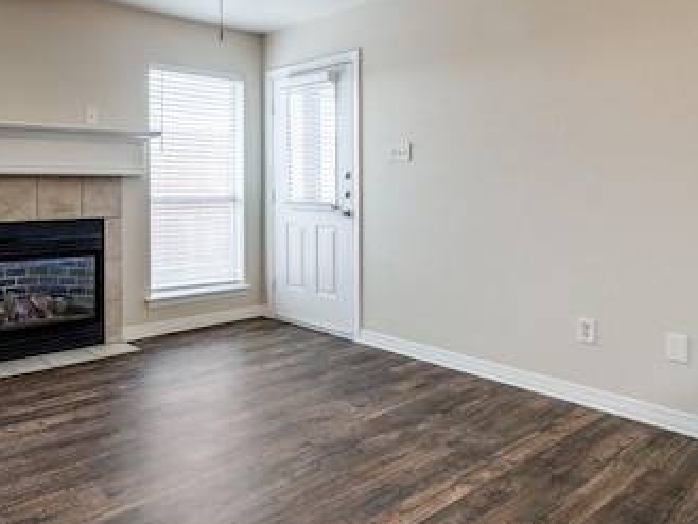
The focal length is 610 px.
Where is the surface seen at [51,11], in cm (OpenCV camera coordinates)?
(-203, -170, 373)

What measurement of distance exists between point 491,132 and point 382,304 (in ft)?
4.72

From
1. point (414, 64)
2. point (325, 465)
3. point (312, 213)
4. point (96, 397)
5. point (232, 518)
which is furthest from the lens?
point (312, 213)

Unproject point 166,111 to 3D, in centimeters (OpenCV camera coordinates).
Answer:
(-145, -119, 453)

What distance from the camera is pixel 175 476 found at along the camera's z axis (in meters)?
2.48

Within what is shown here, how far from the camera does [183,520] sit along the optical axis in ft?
7.18

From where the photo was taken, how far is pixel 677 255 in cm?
321

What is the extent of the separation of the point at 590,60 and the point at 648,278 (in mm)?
1169

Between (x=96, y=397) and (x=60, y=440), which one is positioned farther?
(x=96, y=397)

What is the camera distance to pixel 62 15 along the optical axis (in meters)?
3.78

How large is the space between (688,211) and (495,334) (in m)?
1.26

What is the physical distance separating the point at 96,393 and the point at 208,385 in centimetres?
63

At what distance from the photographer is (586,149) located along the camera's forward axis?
135 inches

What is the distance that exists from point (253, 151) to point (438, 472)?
328 centimetres

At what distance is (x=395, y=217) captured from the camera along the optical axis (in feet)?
14.2

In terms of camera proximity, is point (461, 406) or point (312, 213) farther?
point (312, 213)

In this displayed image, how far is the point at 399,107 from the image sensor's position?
4.21 meters

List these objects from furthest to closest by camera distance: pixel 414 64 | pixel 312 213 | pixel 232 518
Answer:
pixel 312 213 → pixel 414 64 → pixel 232 518

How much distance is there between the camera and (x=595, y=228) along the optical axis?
3454 millimetres

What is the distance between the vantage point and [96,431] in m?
2.85

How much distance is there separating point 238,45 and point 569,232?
3.02m

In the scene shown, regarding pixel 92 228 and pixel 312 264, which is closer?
pixel 92 228

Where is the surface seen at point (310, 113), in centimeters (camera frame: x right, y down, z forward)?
(-33, -121, 480)
